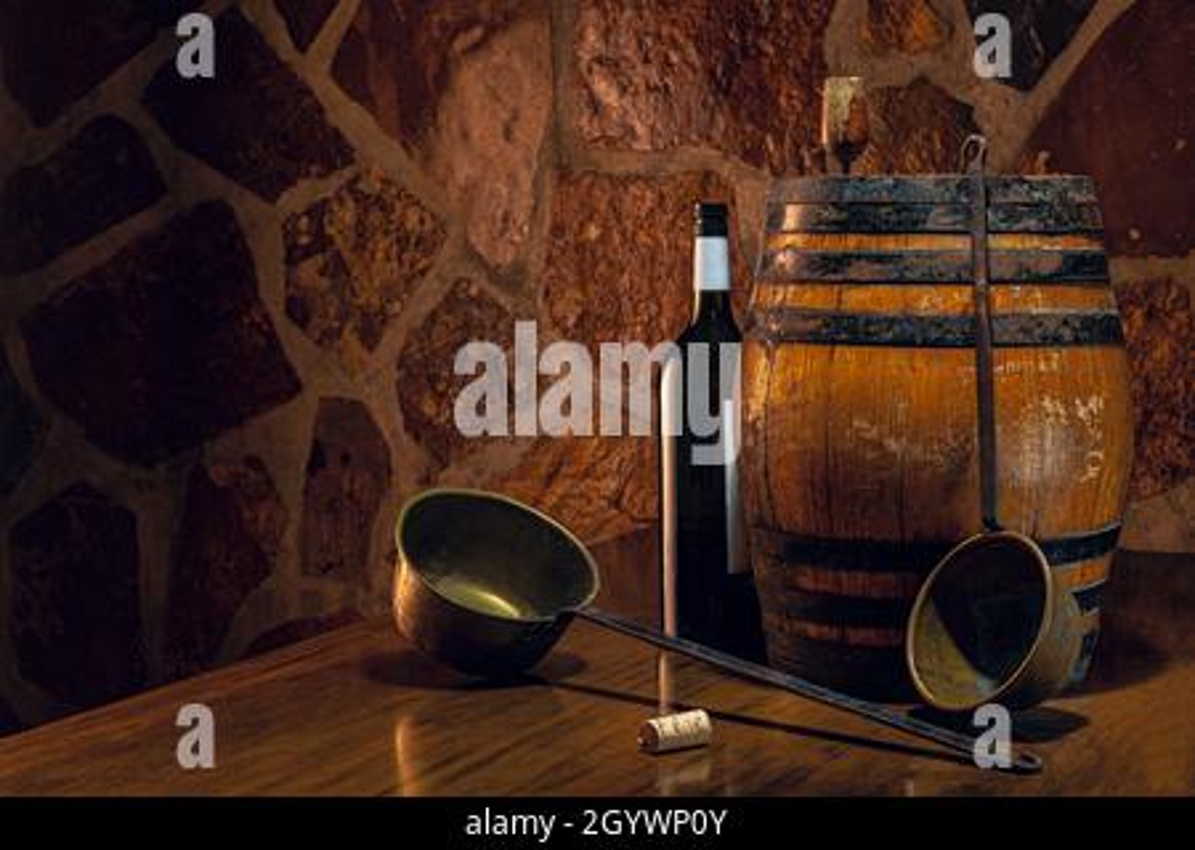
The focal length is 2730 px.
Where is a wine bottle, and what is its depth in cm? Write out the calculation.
Position in the image: (707, 466)
Edge pixels: (702, 205), (713, 646)
Size in the image = √((713 - 702)² + (646 - 205)²) = 441 px
True size ≈ 31.9 cm
Depth = focal length × true size / size in the image = 2730 × 31.9 / 441 = 197.5 cm
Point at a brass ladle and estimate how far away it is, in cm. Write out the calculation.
Position in the image: (537, 591)
Edge pixels: (399, 548), (1036, 766)
Size in the image = √((1036 - 399)² + (766 - 548)²) = 673 px
True size ≈ 47.3 cm
Depth = focal length × true size / size in the image = 2730 × 47.3 / 673 = 191.9 cm
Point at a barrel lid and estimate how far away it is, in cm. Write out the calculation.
Position in the image: (930, 189)
Edge pixels: (771, 189), (1092, 189)
Size in the image = 1092 - 771 = 321 px
True size ≈ 20.6 cm
Depth = focal length × true size / size in the image = 2730 × 20.6 / 321 = 175.2 cm
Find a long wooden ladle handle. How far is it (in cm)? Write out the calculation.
Position in the image: (808, 691)
Edge pixels: (574, 612), (1042, 766)
Size in the image = √((1042 - 574)² + (766 - 612)²) = 493 px
True size ≈ 29.7 cm
Depth = focal length × true size / size in the image = 2730 × 29.7 / 493 = 164.5 cm
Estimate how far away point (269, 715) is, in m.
1.796
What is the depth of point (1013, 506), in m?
1.735
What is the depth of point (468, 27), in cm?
264.4
